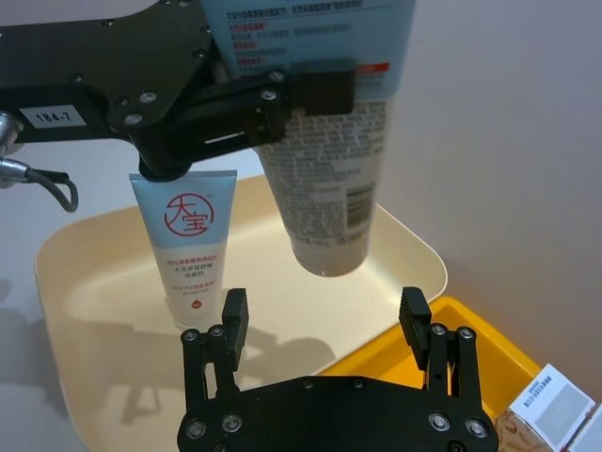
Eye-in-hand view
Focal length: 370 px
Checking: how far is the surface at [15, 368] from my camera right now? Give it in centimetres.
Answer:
Roughly 33.7 cm from the viewpoint.
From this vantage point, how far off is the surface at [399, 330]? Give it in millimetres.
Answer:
About 320 mm.
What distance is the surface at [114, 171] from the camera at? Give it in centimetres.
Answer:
Around 55.0 cm.
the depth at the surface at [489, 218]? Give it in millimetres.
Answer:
Somewhere near 335 mm.
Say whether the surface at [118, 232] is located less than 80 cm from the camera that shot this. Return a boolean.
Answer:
true
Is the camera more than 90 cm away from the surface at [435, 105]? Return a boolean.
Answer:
false
